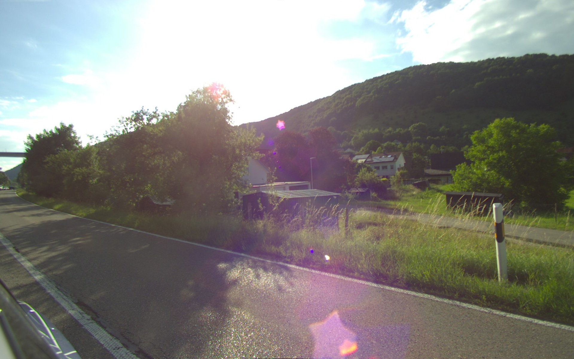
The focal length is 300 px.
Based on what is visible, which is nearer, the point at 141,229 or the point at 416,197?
the point at 141,229

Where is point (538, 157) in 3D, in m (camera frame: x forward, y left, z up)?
(26.98, -23.17, 1.83)

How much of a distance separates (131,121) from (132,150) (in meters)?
1.66

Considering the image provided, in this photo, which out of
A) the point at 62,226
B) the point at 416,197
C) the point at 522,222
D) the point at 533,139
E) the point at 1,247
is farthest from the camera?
the point at 416,197

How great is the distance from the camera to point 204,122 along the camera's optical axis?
11.5 meters

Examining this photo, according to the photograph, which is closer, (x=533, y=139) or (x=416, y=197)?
(x=533, y=139)

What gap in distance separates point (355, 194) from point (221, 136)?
31910 mm

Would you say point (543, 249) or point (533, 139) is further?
point (533, 139)

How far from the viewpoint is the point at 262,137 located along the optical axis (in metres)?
12.9

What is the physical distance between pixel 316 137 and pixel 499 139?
2061 cm

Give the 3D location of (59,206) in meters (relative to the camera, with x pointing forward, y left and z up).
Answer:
(18.64, 13.98, -1.69)

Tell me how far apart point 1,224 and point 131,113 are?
8.27 metres

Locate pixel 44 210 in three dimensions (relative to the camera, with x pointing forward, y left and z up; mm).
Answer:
(18180, 14478, -1876)

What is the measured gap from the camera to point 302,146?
3970cm

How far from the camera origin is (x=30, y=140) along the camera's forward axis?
115 feet

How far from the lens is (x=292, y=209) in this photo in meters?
9.61

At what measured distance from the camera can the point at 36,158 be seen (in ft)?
113

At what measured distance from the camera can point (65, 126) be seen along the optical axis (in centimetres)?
3778

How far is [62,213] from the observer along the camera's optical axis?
15.7m

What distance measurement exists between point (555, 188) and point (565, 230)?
18958mm

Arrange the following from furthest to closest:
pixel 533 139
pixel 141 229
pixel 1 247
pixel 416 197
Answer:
pixel 416 197 > pixel 533 139 > pixel 141 229 > pixel 1 247

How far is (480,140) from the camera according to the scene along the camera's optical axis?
99.6 ft

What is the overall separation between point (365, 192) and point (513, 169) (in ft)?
54.2
